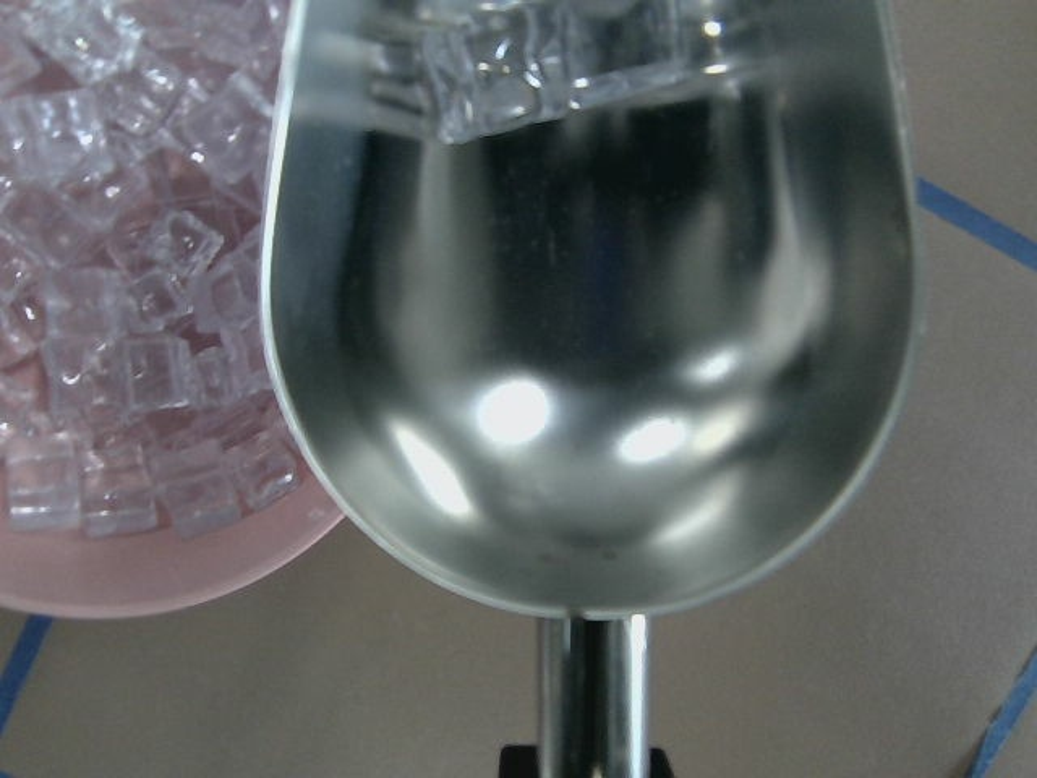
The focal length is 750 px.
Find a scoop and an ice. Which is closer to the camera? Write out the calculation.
Scoop: at (588, 352), depth ~ 13.0 cm
Ice: at (41, 462), depth ~ 25.9 cm
Depths: 13.0 < 25.9
Answer: scoop
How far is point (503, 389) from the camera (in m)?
0.127
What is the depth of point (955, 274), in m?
0.312
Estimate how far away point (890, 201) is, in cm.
12.7
